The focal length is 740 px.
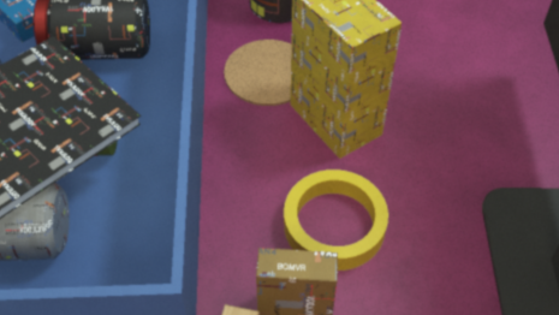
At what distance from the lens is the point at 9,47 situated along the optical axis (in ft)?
2.889

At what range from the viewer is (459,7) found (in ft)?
3.057

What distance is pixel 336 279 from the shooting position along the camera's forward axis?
23.91 inches

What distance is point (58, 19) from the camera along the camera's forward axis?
0.808m

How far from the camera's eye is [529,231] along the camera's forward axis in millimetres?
723

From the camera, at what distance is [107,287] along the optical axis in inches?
22.20

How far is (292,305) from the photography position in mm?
648

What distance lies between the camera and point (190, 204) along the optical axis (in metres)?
0.646

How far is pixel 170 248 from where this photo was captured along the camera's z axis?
0.718 metres
